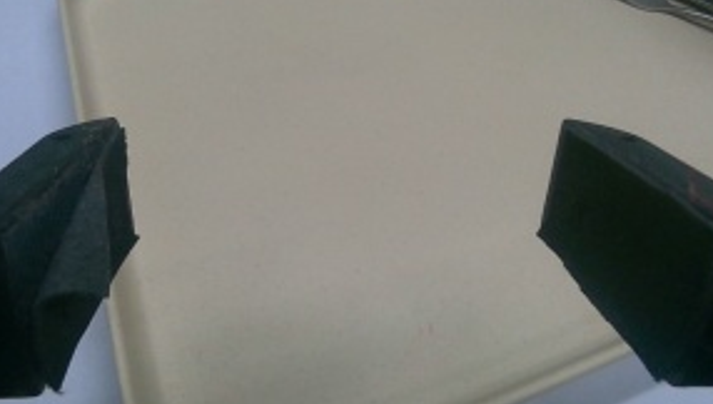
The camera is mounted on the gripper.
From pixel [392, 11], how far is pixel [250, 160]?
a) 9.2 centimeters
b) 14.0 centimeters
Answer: b)
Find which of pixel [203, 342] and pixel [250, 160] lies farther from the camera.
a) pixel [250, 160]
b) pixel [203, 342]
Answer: a)
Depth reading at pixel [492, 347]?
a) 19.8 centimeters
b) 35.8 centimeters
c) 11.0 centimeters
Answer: a)
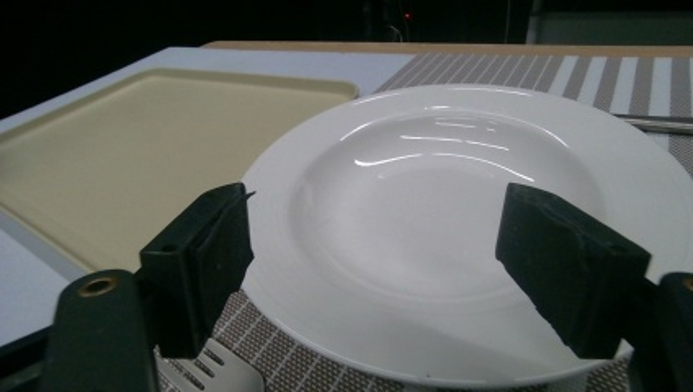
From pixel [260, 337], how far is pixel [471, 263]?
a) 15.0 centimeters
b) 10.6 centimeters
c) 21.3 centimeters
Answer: b)
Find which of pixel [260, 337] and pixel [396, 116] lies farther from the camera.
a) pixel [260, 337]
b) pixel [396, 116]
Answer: b)
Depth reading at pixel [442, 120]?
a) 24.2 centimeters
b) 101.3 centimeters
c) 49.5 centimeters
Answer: a)
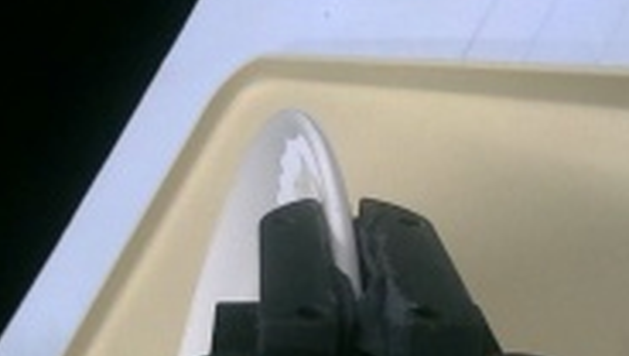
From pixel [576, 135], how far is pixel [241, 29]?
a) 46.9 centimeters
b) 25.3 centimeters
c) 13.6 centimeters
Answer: b)
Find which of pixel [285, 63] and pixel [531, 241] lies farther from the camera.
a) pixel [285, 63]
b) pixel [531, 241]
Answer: a)
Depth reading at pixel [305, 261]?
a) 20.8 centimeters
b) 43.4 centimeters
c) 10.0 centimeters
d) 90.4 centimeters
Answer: c)
